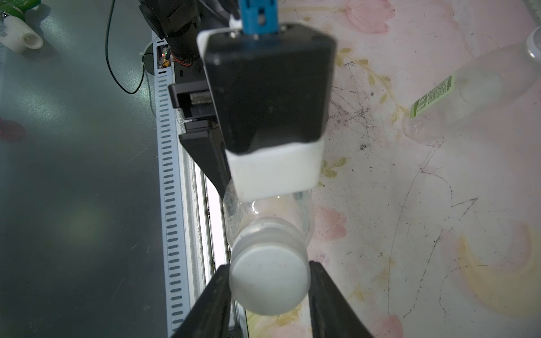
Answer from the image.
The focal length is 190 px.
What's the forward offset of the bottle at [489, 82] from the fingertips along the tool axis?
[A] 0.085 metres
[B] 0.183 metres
B
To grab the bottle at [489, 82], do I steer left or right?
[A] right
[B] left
A
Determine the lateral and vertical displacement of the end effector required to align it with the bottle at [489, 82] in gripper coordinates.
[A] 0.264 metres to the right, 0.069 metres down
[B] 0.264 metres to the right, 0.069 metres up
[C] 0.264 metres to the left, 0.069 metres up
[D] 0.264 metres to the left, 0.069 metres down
B
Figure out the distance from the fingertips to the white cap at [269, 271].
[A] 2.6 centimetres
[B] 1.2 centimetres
B
